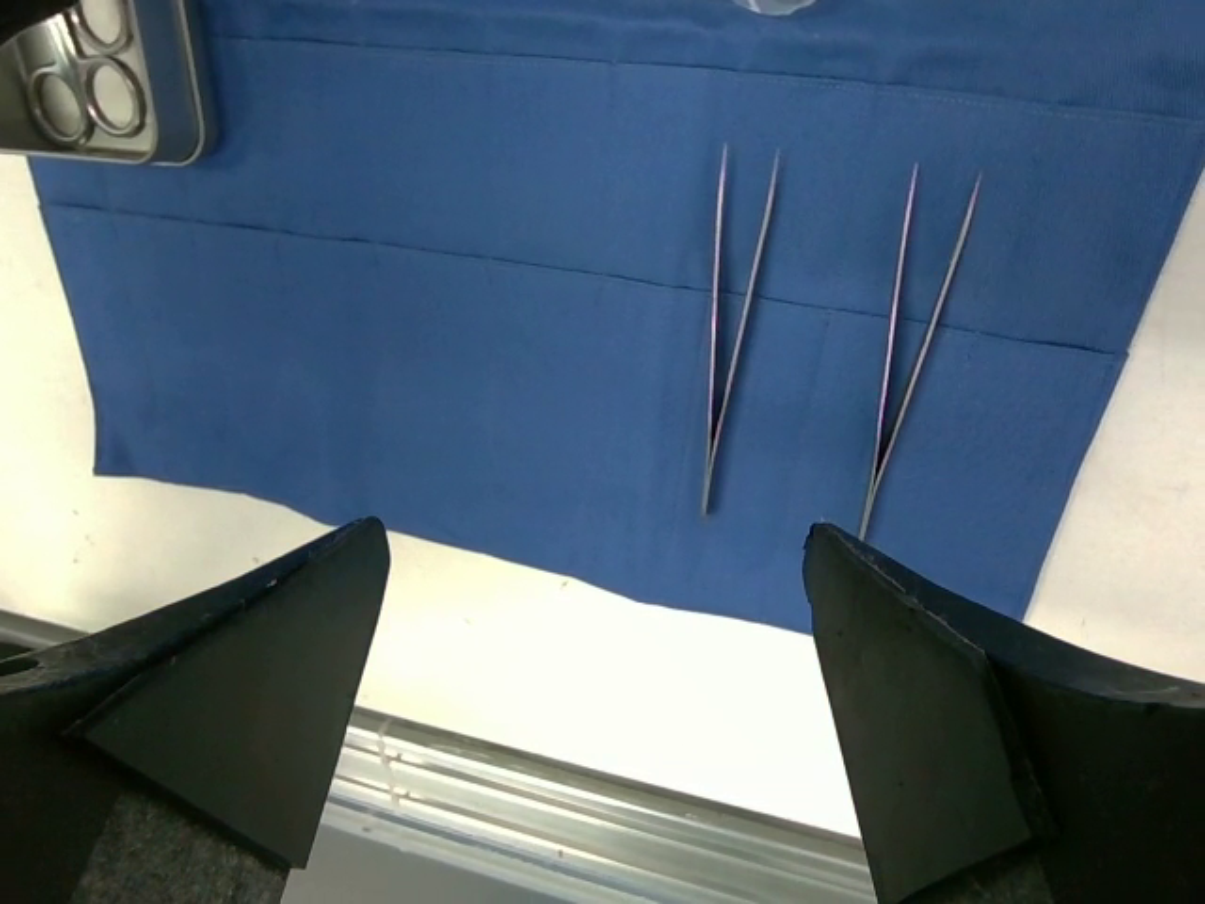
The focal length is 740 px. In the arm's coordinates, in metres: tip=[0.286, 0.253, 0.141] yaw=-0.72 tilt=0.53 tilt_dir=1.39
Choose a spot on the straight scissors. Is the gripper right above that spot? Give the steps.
Straight scissors: pixel (81, 55)
Going straight down, the gripper lands at: (710, 359)
Offset right in the image ≈ -0.243 m
Offset up in the image ≈ 0.102 m
Image right, in the arm's axes = (cos(yaw), sin(yaw)) = (cos(-0.72), sin(-0.72)) = (0.752, -0.659)
Image up, in the arm's axes = (-sin(yaw), cos(yaw)) = (0.659, 0.752)
Move = offset right × image right + offset up × image up = -0.243 × (0.752, -0.659) + 0.102 × (0.659, 0.752) = (-0.116, 0.237) m
New position = tip + move = (0.286, 0.253) + (-0.116, 0.237) = (0.170, 0.490) m
Length of the move = √((-0.116)² + 0.237²) = 0.264 m
Lined up (within 0.02 m)? 0.264 ≥ 0.02, so no
